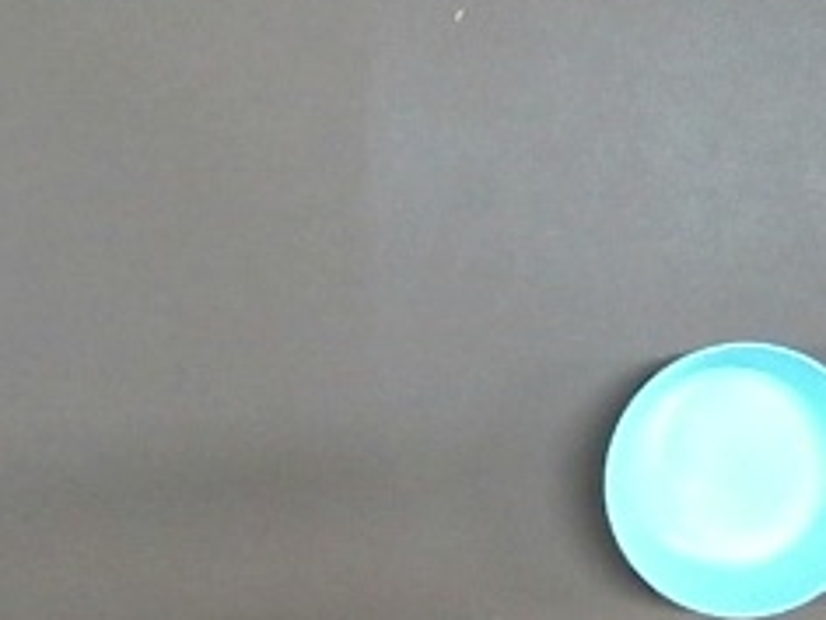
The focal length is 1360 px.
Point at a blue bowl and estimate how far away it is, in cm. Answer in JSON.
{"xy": [743, 478], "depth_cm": 62.4}
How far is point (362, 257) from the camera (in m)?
0.619
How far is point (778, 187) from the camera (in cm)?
61.3
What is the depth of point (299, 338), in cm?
62.5
